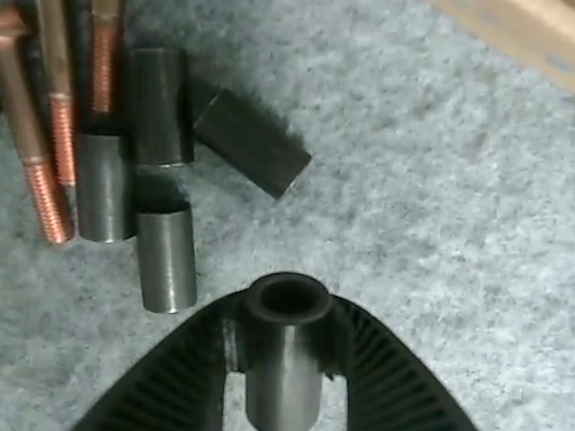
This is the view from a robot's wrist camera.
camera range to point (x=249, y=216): 16.9 cm.
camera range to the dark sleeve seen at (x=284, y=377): 11.4 cm.
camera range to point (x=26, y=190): 17.3 cm.
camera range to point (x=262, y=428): 12.4 cm.
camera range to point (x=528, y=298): 17.1 cm.
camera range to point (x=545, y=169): 15.8 cm.
